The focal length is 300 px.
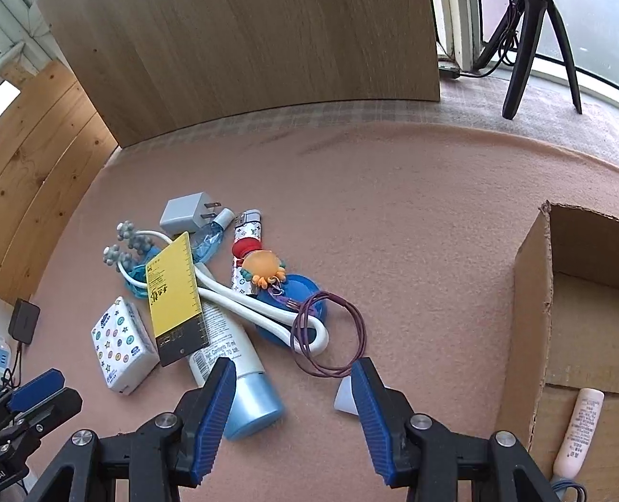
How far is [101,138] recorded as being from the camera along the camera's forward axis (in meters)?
0.46

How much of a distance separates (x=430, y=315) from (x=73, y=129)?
2.145ft

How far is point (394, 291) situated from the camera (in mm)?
190

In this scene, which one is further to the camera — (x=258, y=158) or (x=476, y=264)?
(x=258, y=158)

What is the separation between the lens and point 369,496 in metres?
0.13

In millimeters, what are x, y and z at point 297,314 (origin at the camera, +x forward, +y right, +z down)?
(171, -7, 37)

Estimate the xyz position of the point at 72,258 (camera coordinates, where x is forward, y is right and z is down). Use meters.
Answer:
(0.344, -0.358, -0.001)

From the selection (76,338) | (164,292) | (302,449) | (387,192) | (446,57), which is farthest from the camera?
(446,57)

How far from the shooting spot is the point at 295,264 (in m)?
0.22

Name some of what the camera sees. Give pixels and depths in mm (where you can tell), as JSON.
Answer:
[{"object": "small white cap", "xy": [346, 399]}, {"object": "purple hair band", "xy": [333, 333]}, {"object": "lighter", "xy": [246, 234], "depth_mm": 238}, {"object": "pink tube", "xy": [577, 435]}, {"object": "open cardboard box", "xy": [530, 291], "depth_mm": 128}]

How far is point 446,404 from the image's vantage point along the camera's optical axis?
5.67 inches

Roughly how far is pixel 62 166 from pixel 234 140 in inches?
14.88

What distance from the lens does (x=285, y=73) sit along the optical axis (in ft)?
1.01

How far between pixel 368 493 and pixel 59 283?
1.553 ft

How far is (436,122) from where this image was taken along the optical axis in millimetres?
264

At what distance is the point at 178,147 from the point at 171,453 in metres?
0.41

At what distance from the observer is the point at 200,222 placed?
0.26 m

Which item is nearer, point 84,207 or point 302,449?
point 302,449
